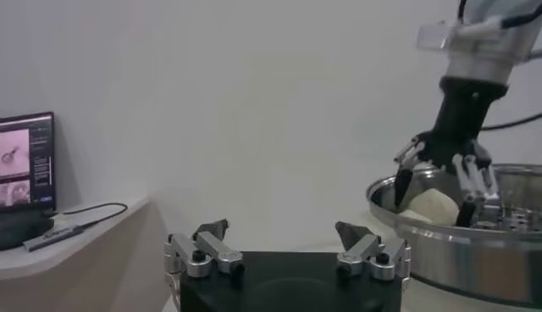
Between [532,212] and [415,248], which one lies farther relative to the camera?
[532,212]

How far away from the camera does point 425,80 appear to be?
2.244 ft

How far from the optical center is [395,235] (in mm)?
334

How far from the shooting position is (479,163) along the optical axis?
1.061ft

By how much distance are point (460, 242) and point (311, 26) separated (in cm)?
58.2

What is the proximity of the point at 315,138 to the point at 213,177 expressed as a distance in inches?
10.91

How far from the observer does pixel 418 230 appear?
1.011 ft

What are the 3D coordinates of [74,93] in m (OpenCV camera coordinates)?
(-0.513, -0.174, 0.721)

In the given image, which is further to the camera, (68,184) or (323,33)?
(68,184)

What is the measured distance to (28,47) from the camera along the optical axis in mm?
720

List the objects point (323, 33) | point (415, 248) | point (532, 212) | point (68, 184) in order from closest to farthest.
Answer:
point (415, 248) < point (532, 212) < point (323, 33) < point (68, 184)

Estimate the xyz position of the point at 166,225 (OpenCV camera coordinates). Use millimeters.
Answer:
(-276, 172, 736)

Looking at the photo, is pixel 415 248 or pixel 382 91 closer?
pixel 415 248

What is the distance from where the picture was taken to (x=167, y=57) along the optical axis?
2.304ft

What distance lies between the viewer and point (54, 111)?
0.728 m

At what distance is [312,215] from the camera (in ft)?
2.347

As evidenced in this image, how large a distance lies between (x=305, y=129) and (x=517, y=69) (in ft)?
1.771

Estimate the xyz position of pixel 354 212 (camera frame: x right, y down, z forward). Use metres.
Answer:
(0.212, 0.131, 0.710)

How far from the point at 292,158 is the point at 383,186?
0.881 ft

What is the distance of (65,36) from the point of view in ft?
2.337

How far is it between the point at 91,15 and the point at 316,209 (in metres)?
0.756

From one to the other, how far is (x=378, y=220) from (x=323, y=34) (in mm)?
497

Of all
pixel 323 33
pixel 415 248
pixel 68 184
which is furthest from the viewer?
pixel 68 184
